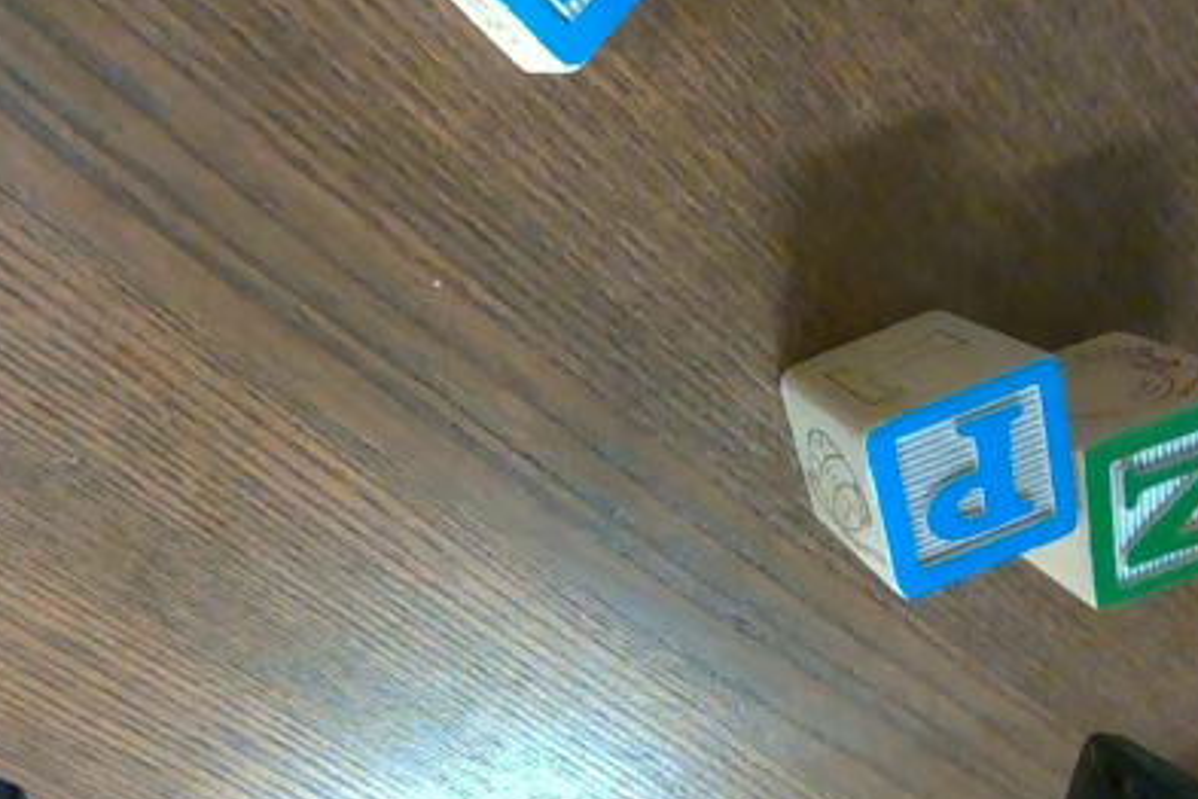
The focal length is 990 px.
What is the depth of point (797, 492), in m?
0.173
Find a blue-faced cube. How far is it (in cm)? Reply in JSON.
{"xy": [928, 407], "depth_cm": 13.7}
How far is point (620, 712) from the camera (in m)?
0.184
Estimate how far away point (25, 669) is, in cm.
16.3
